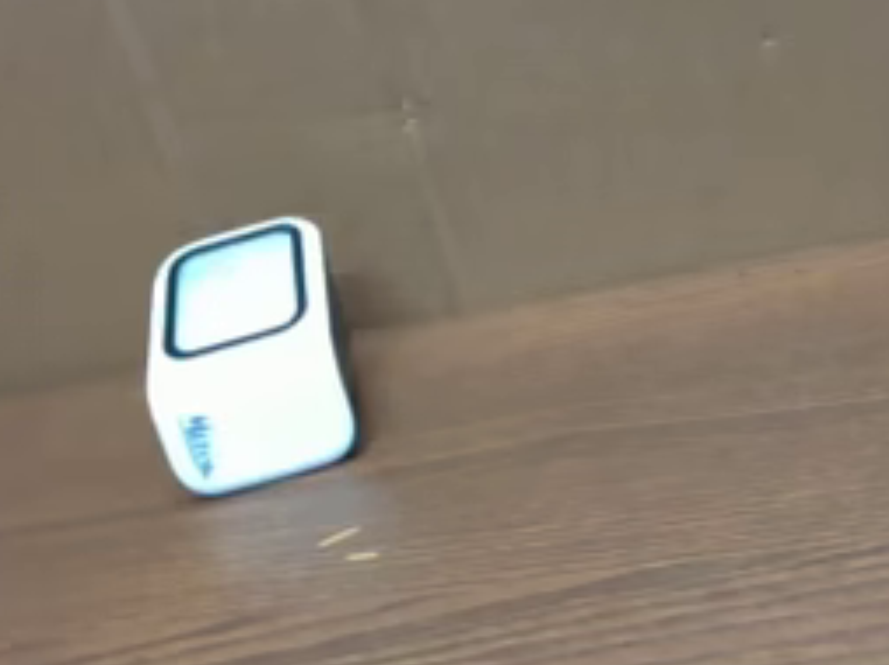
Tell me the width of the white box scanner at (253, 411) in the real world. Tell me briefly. The white box scanner at (253, 411) is approximately 92 mm in width.
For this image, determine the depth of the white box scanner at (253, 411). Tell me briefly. The white box scanner at (253, 411) is at a depth of 531 mm.
